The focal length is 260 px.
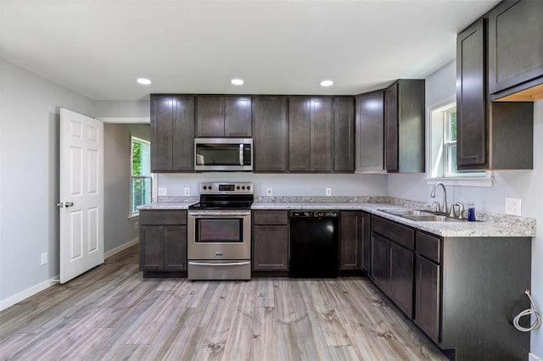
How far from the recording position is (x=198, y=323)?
2281 millimetres

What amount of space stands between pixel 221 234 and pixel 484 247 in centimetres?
257

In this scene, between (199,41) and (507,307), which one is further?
(199,41)

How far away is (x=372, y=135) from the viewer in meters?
3.35

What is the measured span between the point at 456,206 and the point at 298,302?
5.84 ft

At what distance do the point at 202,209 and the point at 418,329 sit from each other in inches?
99.8

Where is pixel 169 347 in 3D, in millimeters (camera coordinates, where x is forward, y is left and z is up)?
(1947, 780, -1279)

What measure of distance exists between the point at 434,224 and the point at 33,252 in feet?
13.0

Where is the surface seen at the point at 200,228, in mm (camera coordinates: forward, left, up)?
(3215, 893, -604)

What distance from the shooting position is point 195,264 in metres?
3.19

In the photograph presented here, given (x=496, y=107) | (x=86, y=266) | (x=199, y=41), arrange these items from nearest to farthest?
(x=496, y=107) < (x=199, y=41) < (x=86, y=266)

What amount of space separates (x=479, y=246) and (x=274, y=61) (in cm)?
227

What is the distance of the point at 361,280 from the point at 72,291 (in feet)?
11.2

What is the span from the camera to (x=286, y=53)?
7.72 feet

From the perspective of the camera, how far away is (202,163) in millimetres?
3500

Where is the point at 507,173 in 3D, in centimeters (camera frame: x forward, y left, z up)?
(190, -176, 5)

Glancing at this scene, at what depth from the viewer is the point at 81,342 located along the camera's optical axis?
6.58 feet

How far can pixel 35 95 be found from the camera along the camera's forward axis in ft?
9.30

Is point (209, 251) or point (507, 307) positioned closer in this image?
point (507, 307)

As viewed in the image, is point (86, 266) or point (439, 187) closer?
point (439, 187)

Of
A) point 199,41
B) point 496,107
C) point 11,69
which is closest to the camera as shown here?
point 496,107

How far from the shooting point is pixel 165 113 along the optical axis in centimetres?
350

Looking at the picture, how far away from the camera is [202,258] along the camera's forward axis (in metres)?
3.20
